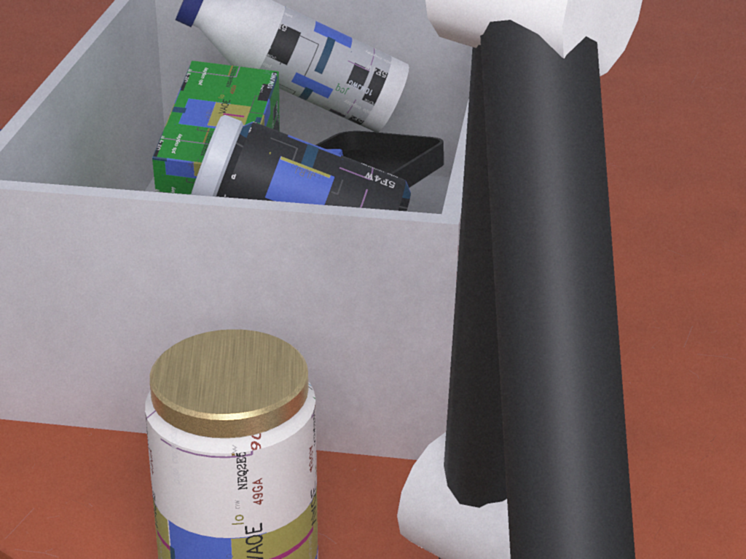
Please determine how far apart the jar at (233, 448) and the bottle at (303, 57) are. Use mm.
440
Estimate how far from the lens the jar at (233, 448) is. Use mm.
726
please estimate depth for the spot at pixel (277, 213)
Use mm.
839
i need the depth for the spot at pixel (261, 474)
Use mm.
737
